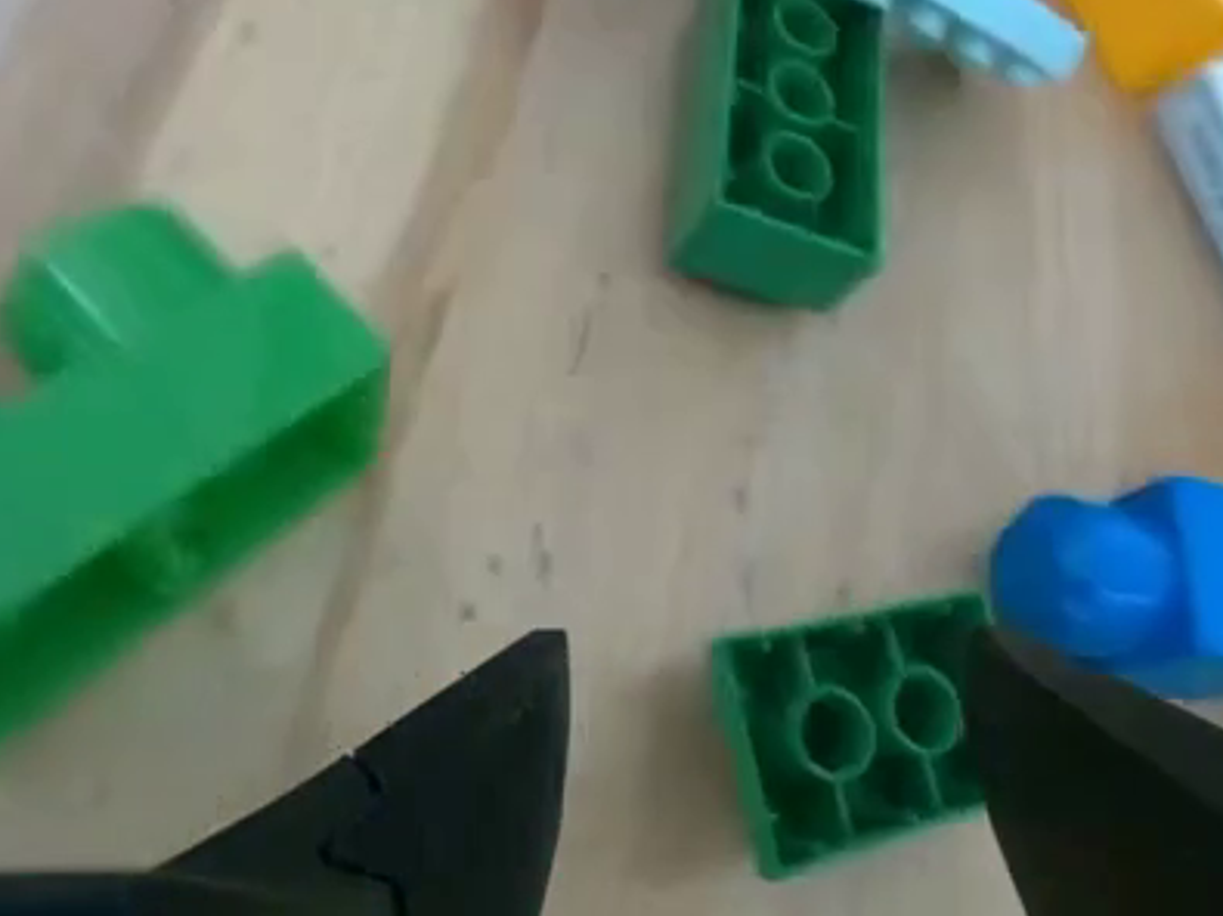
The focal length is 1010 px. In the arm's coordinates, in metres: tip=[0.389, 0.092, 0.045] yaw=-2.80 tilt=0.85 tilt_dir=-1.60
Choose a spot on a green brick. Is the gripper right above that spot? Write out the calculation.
Green brick: pixel (843, 685)
Where the gripper would land: (621, 737)
Gap right in the image ≈ 0.028 m
Gap up in the image ≈ 0.006 m
Image right, in the arm's axes = (cos(yaw), sin(yaw)) = (cos(-2.80), sin(-2.80)) = (-0.942, -0.335)
Image up, in the arm's axes = (-sin(yaw), cos(yaw)) = (0.335, -0.942)
Move = gap right × image right + gap up × image up = 0.028 × (-0.942, -0.335) + 0.006 × (0.335, -0.942) = (-0.024, -0.015) m
New position = tip + move = (0.389, 0.092) + (-0.024, -0.015) = (0.365, 0.077) m
Length of the move = √((-0.024)² + (-0.015)²) = 0.028 m
Lined up (within 0.02 m)? 0.028 ≥ 0.02, so no
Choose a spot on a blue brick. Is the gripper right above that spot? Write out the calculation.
Blue brick: pixel (1175, 580)
Where the gripper would land: (621, 737)
Gap right in the image ≈ 0.087 m
Gap up in the image ≈ 0.026 m
Image right, in the arm's axes = (cos(yaw), sin(yaw)) = (cos(-2.80), sin(-2.80)) = (-0.942, -0.335)
Image up, in the arm's axes = (-sin(yaw), cos(yaw)) = (0.335, -0.942)
Move = gap right × image right + gap up × image up = 0.087 × (-0.942, -0.335) + 0.026 × (0.335, -0.942) = (-0.073, -0.054) m
New position = tip + move = (0.389, 0.092) + (-0.073, -0.054) = (0.316, 0.038) m
Length of the move = √((-0.073)² + (-0.054)²) = 0.091 m
Lined up (within 0.02 m)? 0.091 ≥ 0.02, so no
